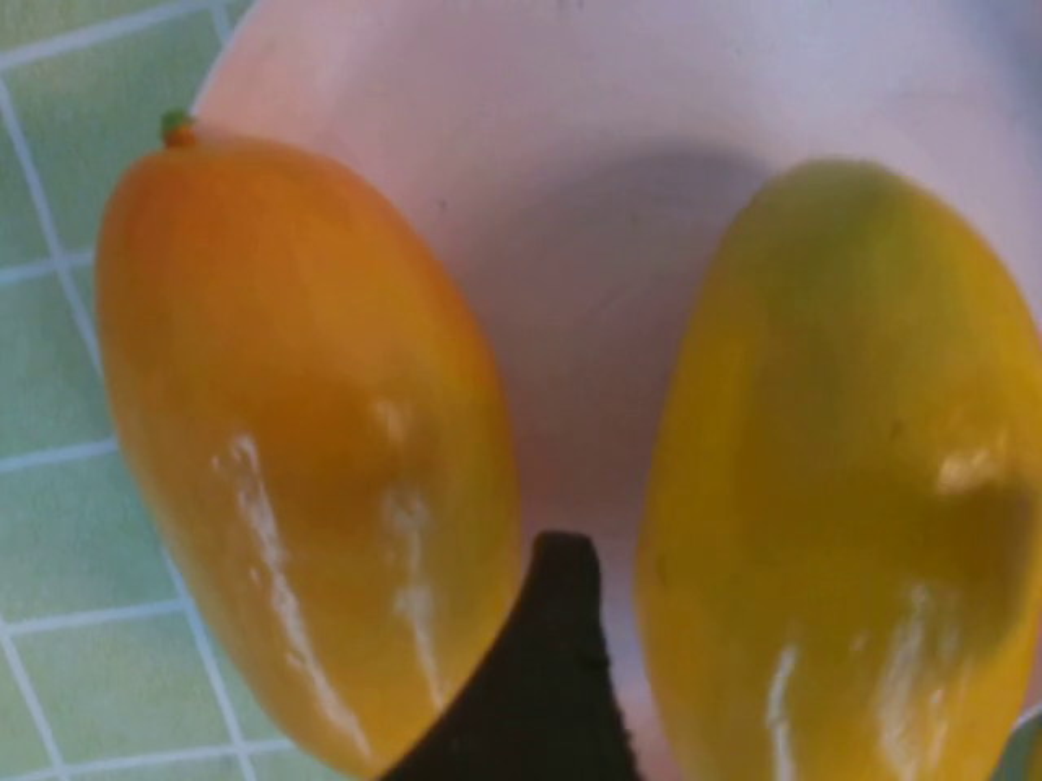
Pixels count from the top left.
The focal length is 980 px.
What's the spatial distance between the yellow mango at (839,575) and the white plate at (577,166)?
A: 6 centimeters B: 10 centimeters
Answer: B
